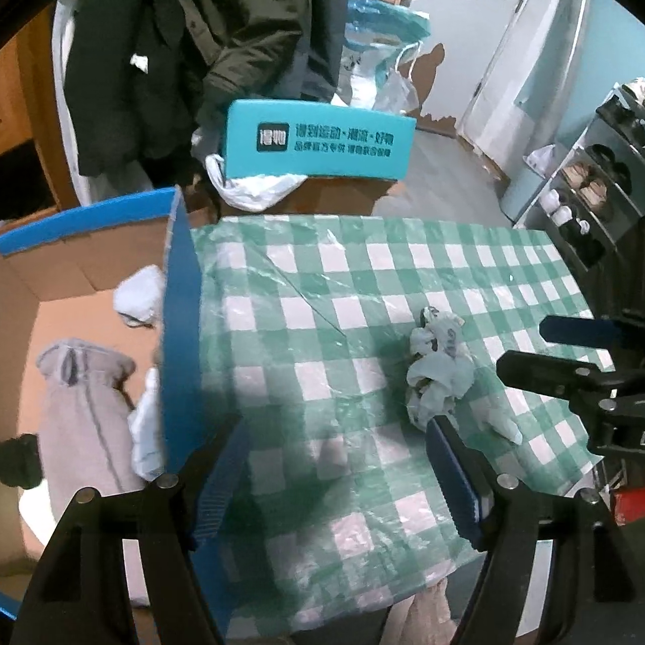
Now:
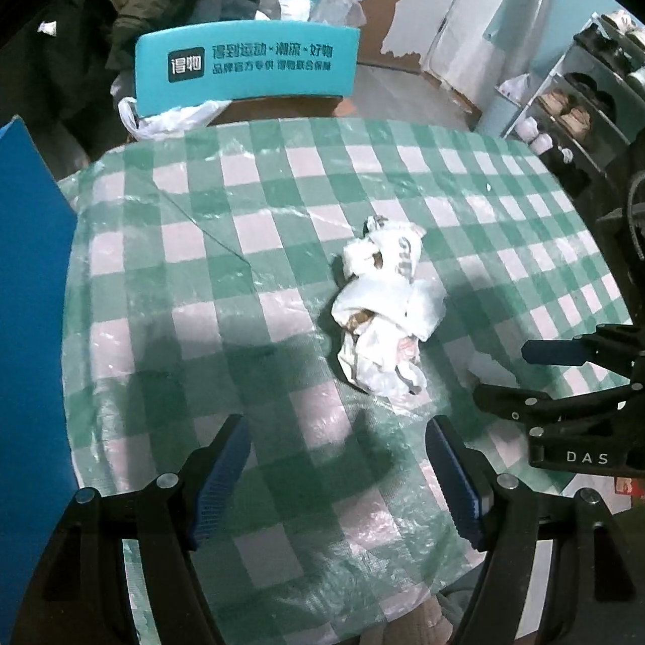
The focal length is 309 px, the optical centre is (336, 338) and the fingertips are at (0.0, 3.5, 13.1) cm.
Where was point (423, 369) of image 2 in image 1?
[457, 418]
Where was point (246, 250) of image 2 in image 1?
[343, 326]
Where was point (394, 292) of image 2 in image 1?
[443, 366]
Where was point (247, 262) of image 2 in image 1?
[344, 335]
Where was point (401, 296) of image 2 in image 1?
[448, 368]
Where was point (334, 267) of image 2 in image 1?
[401, 344]
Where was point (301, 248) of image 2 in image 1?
[380, 329]
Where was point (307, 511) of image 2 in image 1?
[380, 505]
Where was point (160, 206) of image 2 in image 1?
[277, 280]
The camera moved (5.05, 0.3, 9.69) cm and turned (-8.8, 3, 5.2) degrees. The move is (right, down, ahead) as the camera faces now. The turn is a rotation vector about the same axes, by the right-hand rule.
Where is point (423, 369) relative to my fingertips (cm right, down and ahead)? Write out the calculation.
Same point in image 1: (457, 418)
Lens distortion: too large to triangulate
Depth by eye ≈ 20.7 cm
Right of the camera ≈ 6.0 cm
Down from the camera ≈ 2.1 cm
Offset = (right, down, depth) - fingertips = (6.0, 2.1, 20.7) - (0.0, 3.5, 13.1) = (6.0, -1.4, 7.6) cm
Between the fingers? no
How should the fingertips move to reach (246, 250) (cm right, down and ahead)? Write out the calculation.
Same point in image 1: (343, 326)
Lens distortion: too large to triangulate
Depth by eye ≈ 20.2 cm
Right of the camera ≈ -6.3 cm
Down from the camera ≈ -6.1 cm
Offset = (right, down, depth) - fingertips = (-6.3, -6.1, 20.2) - (0.0, 3.5, 13.1) = (-6.3, -9.6, 7.1) cm
Between the fingers? no
